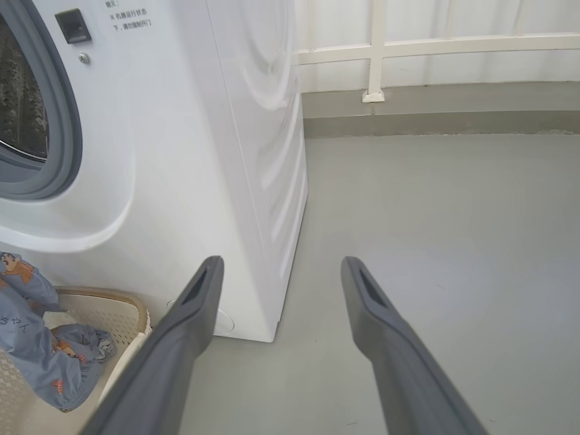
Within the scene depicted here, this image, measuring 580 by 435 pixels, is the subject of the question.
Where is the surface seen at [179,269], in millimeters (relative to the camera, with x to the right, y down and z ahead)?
(-132, 64, 348)

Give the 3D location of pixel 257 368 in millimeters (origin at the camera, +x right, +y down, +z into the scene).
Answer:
(-48, 222, 429)

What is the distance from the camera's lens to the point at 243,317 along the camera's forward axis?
0.40 meters

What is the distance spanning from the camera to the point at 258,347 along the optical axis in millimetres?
453

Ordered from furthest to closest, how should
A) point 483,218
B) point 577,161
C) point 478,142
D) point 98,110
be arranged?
point 478,142 > point 577,161 > point 483,218 > point 98,110

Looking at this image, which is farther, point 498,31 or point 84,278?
point 498,31

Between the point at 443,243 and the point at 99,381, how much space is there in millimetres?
632

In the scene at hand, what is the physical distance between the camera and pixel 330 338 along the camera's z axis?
1.482 ft

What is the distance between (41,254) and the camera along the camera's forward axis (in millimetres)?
387

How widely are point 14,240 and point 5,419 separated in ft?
0.88

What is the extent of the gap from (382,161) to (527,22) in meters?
0.55

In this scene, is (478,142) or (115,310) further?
(478,142)

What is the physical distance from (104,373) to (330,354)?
13.82 inches

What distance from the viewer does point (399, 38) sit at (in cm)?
86.8

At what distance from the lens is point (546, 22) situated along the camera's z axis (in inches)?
31.37

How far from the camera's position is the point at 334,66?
0.95 meters

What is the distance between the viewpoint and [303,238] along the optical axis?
62.2 centimetres
